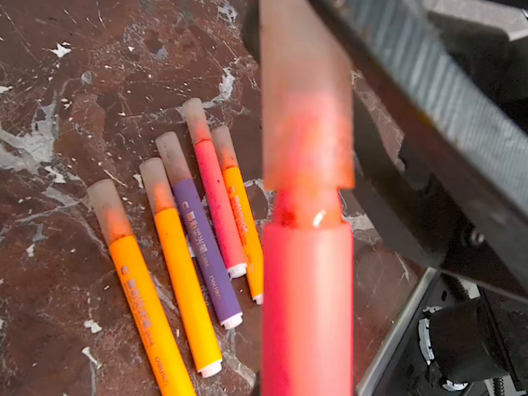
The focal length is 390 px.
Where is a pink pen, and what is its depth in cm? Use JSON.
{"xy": [306, 320], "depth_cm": 5.6}
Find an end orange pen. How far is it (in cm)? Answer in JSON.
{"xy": [242, 225], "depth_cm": 28.8}
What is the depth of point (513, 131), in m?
0.06
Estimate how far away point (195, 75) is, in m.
0.34
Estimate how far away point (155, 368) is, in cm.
21.4
